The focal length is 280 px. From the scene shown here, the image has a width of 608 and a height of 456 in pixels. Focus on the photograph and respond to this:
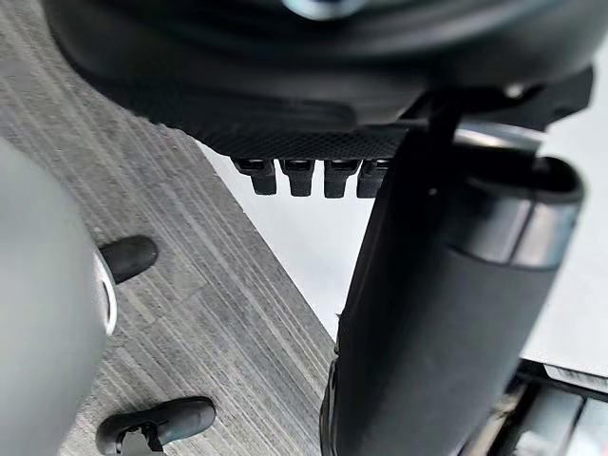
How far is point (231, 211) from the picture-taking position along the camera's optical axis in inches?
24.13

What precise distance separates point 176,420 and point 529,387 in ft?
1.82

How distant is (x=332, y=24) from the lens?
3.8 centimetres

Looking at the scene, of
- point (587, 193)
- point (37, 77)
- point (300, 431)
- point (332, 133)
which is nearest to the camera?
point (332, 133)

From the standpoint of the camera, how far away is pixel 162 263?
1.802 ft

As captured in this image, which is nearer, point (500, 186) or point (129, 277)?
point (500, 186)

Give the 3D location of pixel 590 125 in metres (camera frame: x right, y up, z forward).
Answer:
(0.140, 0.060, 0.147)

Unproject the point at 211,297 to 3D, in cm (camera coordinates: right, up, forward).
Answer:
(-22.3, -11.5, 58.5)

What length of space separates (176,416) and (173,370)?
0.259ft

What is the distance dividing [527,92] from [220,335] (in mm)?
633

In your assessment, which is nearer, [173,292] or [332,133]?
[332,133]

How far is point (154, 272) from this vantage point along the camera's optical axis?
21.36 inches

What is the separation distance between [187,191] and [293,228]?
0.810ft

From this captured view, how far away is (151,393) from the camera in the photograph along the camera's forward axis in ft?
1.75

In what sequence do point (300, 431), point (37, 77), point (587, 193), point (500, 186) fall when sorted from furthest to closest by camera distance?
1. point (300, 431)
2. point (37, 77)
3. point (587, 193)
4. point (500, 186)

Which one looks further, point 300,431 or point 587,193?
point 300,431

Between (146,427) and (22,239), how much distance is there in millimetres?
456

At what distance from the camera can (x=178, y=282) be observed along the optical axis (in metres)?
0.56

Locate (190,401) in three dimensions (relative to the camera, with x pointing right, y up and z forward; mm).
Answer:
(-252, -310, 552)

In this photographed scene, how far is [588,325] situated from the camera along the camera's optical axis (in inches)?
8.48

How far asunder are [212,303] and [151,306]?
10.9 centimetres

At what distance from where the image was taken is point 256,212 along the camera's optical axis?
1.909 feet

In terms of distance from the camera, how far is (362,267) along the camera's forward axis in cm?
5.3
